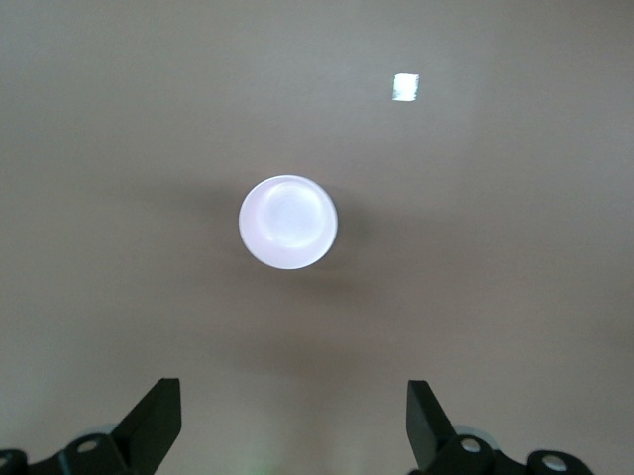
camera frame is x right, y down, z forward. where is the small white square, in centimetres? (10.7, -19.5, 47.1)
